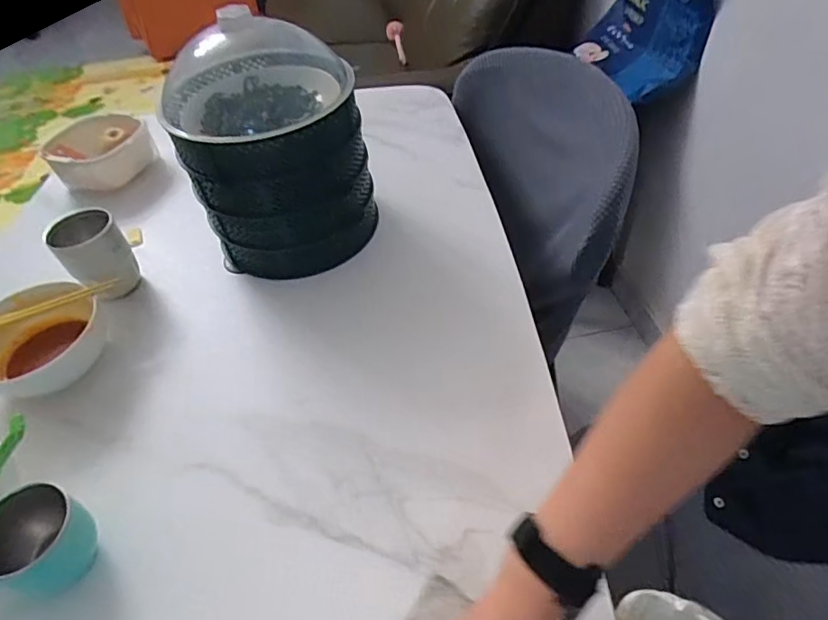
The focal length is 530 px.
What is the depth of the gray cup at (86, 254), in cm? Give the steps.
Opposite edges: (65, 214), (124, 296)
Real size ≈ 13.0 cm
Apparent size = √((124 − 65)² + (296 − 214)²) = 101 px
Distance from the camera = focal length × real size / apparent size = 530 × 13.0 / 101 = 68.2 cm
